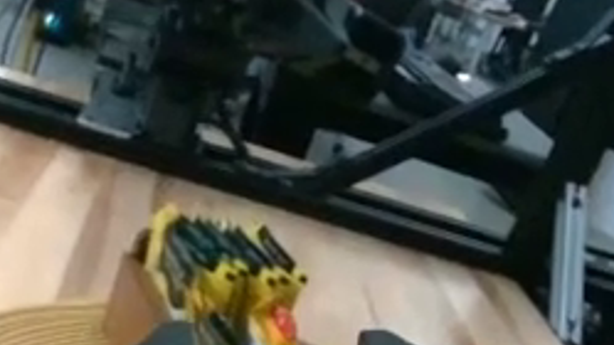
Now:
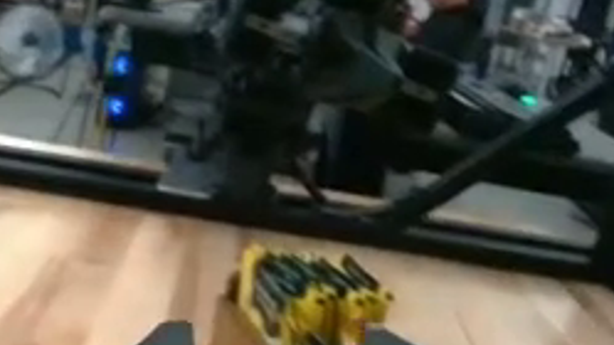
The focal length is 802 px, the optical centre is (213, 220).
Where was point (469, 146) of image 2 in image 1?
[403, 120]
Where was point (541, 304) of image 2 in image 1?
[449, 291]
